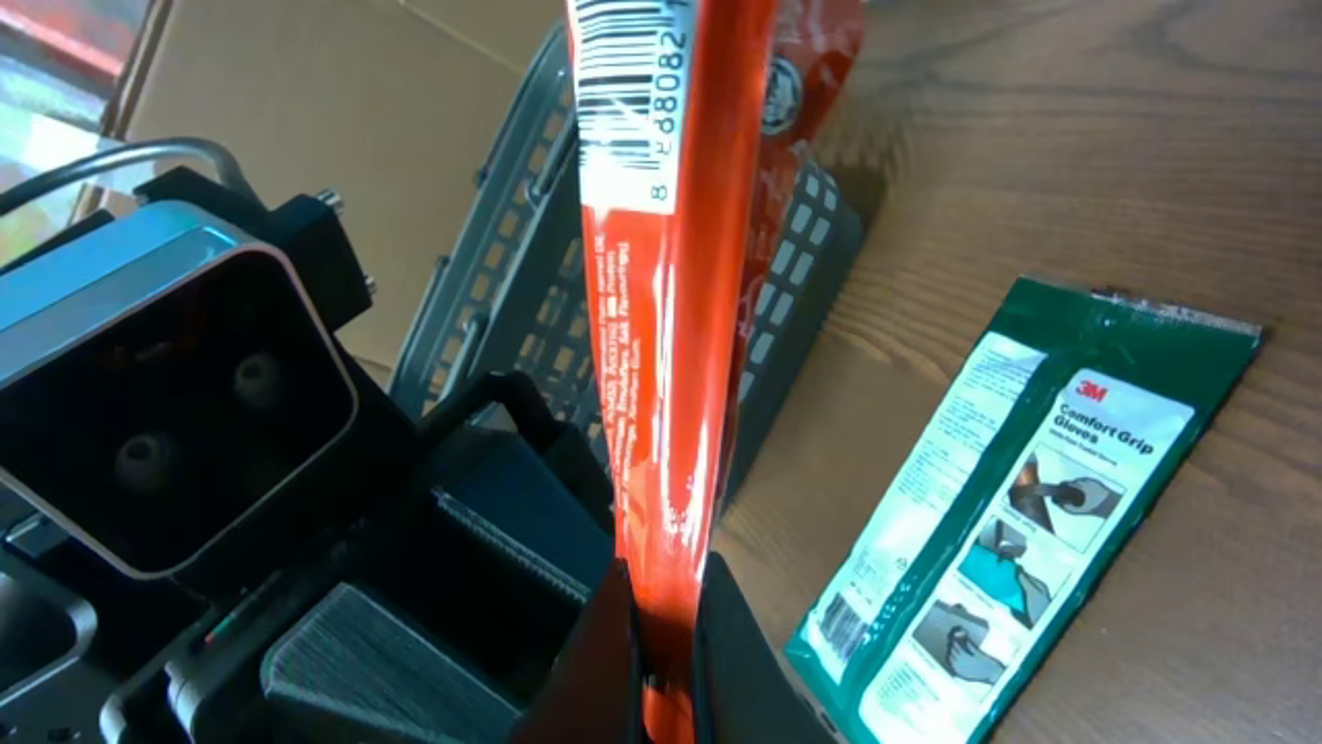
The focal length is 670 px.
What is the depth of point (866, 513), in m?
0.47
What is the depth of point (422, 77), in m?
0.71
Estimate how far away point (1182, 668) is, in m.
0.29
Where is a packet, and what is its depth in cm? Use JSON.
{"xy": [1099, 373], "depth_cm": 35.9}
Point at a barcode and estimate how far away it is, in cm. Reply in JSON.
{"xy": [645, 94], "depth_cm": 7.0}
